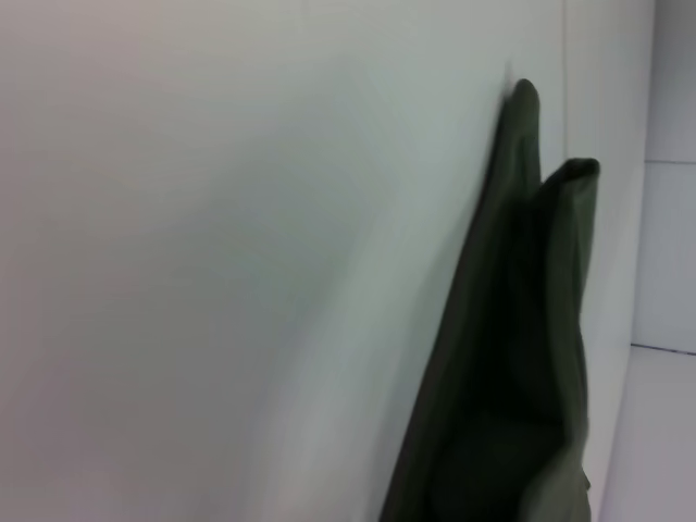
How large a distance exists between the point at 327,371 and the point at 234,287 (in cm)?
4.6

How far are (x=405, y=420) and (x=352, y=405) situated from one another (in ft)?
0.139

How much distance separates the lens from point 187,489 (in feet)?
0.376

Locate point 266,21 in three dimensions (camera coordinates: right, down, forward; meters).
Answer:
(-0.013, -0.044, 0.119)

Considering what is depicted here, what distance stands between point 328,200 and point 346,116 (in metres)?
0.020

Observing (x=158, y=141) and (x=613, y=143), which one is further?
(x=613, y=143)

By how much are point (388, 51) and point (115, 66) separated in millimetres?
91

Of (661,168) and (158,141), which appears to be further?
(661,168)

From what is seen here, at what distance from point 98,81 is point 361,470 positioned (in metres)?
0.129

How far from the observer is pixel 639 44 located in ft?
2.350

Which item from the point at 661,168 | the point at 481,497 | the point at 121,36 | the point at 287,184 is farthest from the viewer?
the point at 661,168

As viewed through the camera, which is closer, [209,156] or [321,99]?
[209,156]

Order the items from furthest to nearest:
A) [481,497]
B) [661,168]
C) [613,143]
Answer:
1. [661,168]
2. [613,143]
3. [481,497]

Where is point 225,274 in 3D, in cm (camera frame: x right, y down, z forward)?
(-2.0, 0.2, 11.7)

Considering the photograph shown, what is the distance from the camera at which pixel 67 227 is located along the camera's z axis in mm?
87

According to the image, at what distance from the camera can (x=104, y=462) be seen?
3.81 inches

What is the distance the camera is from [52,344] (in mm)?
86

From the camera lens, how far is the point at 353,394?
170 mm

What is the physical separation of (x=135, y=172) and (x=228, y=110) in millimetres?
24

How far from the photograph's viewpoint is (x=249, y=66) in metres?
0.117

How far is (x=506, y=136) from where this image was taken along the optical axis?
0.261 meters

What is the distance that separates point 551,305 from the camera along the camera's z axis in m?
0.242

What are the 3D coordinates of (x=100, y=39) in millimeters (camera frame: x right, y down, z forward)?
(-31, -30, 88)
